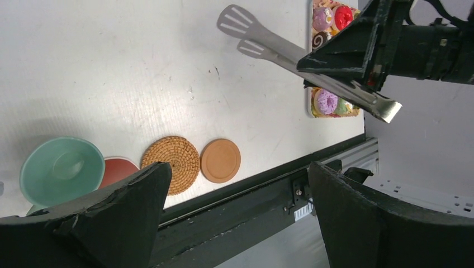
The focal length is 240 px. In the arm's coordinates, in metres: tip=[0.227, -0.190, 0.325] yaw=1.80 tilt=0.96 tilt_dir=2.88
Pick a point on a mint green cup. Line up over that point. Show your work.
Mint green cup: at (63, 168)
Spot straight below the gripper: (136, 136)
Gap right in the picture ≈ -0.103 m
Gap up in the picture ≈ -0.044 m
Picture right, in the arm's axes = (cos(yaw), sin(yaw)) = (cos(1.80), sin(1.80)) = (-0.227, 0.974)
Picture up, in the arm's axes = (-sin(yaw), cos(yaw)) = (-0.974, -0.227)
Move = gap right * picture right + gap up * picture up = -0.103 * (-0.227, 0.974) + (-0.044) * (-0.974, -0.227) = (0.066, -0.090) m
New position = tip + move = (0.227, -0.190) + (0.066, -0.090) = (0.293, -0.280) m
Distance to move = sqrt(0.066^2 + (-0.090)^2) = 0.112 m
Lined up already (within 0.02 m)? 0.112 >= 0.02, so no
